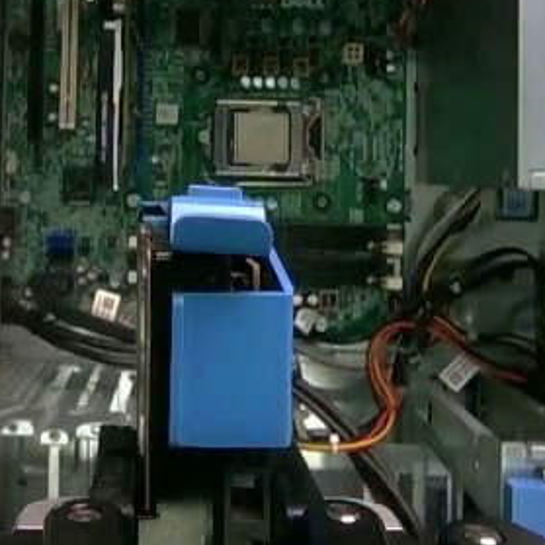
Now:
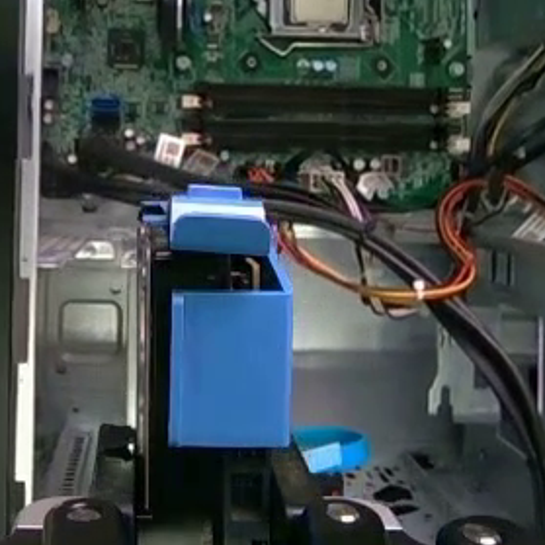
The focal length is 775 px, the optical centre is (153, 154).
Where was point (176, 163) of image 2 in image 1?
[112, 316]
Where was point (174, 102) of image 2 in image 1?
[124, 238]
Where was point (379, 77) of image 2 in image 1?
[320, 213]
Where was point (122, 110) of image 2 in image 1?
[76, 245]
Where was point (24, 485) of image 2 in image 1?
out of view
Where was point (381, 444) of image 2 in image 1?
out of view
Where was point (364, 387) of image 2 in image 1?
hidden
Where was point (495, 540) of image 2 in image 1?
on the gripper
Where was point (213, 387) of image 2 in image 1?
moved
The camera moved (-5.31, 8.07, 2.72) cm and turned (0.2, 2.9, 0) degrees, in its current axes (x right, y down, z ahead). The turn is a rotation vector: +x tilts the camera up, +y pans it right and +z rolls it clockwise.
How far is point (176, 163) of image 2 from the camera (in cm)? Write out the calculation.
Same point in image 1: (112, 316)
Lens distortion: small
Corrected for the turn = (112, 316) rotated by (-0.2, -2.9, 0) degrees = (72, 319)
Disparity in y = 319 - 163 = 156 px
Pixels from centre = 319 - 154 = 165 px
Depth = (focal length · move down - pixels from centre · move ahead) / disparity = (775 · 8.07 - 165 · 2.72) / 156 = (6254.25 - 448.8) / 156 = 5805.45 / 156 = 37.2 cm
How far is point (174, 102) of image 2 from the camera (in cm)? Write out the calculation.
Same point in image 1: (124, 238)
Lens distortion: small
Corrected for the turn = (124, 238) rotated by (-0.2, -2.9, 0) degrees = (85, 241)
Disparity in y = 241 - 102 = 139 px
Pixels from centre = 241 - 154 = 87 px
Depth = (focal length · move down - pixels from centre · move ahead) / disparity = (775 · 8.07 - 87 · 2.72) / 139 = (6254.25 - 236.64) / 139 = 6017.61 / 139 = 43.3 cm
